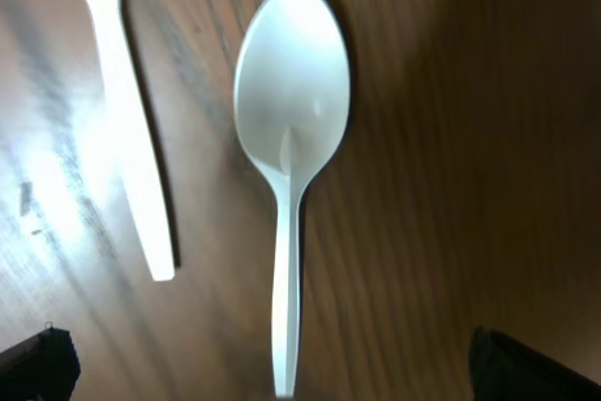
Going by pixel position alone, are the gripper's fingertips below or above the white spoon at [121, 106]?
The gripper's fingertips appear below the white spoon at [121, 106] in the picture.
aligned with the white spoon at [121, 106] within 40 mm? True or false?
False
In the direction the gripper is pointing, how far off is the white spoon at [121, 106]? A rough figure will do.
That'd be 74 mm.
